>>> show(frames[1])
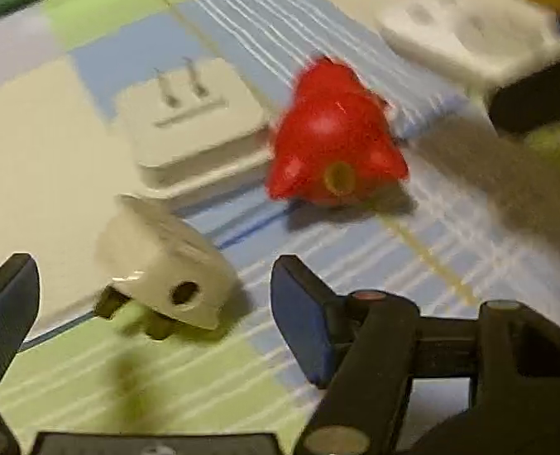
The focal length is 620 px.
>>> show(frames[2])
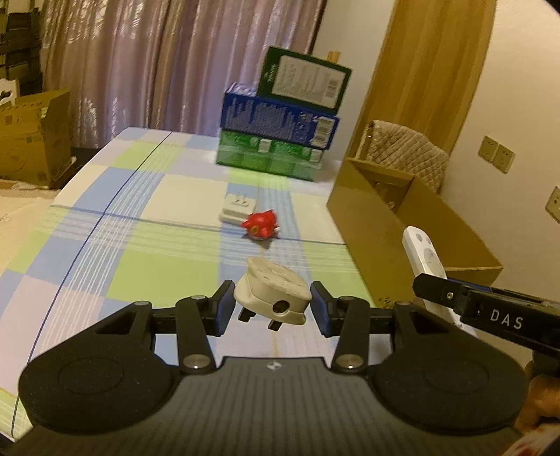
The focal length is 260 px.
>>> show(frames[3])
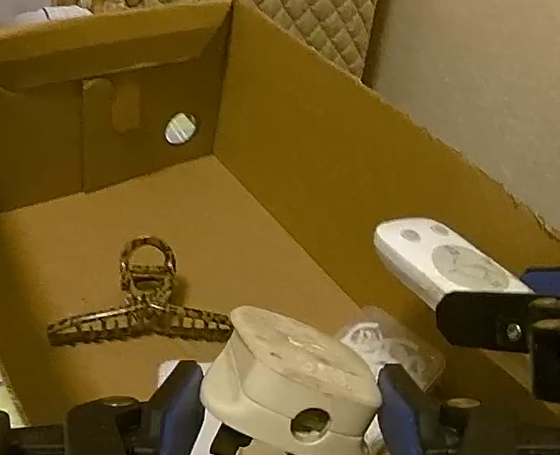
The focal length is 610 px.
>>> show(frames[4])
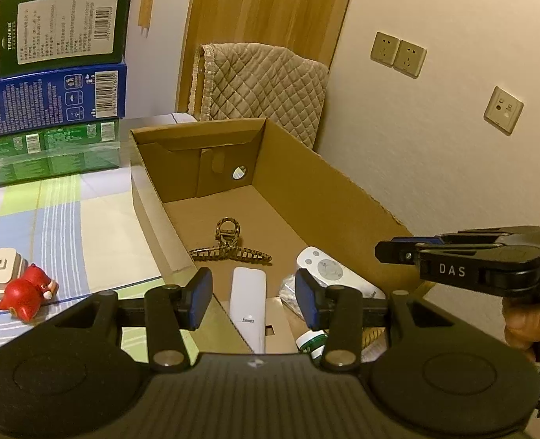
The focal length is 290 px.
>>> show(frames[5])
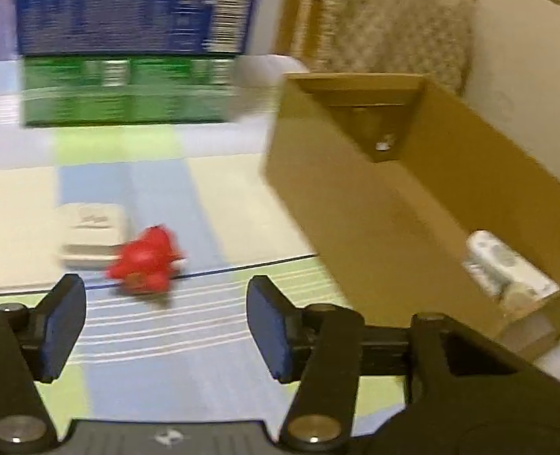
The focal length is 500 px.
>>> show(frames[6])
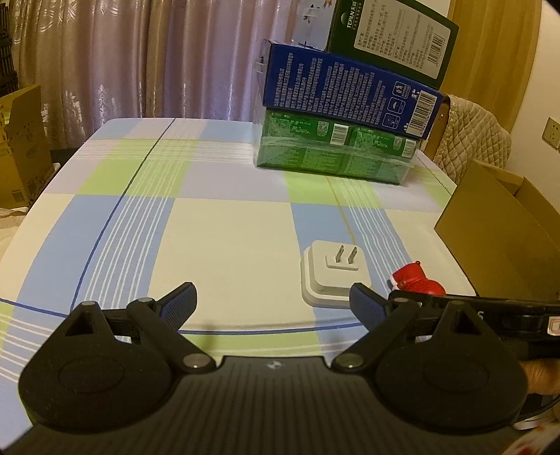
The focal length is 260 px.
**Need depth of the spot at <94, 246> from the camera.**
The depth is 227 millimeters.

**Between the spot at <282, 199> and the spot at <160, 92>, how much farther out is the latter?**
The spot at <160, 92> is 752 millimeters farther back.

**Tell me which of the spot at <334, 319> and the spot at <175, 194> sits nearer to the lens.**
The spot at <334, 319> is in front.

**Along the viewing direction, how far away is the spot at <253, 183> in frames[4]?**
Close to 509 millimeters.

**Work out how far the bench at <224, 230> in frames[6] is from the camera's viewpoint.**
Approximately 280 millimeters.

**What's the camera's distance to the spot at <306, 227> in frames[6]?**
It's 307 millimeters away.

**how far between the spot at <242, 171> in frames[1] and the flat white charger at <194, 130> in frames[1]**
Looks like 25 millimeters.

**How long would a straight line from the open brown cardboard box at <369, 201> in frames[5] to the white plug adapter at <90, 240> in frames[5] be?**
Around 235 millimeters, point to point.

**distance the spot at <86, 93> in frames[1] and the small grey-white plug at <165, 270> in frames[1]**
The distance is about 163 millimeters.

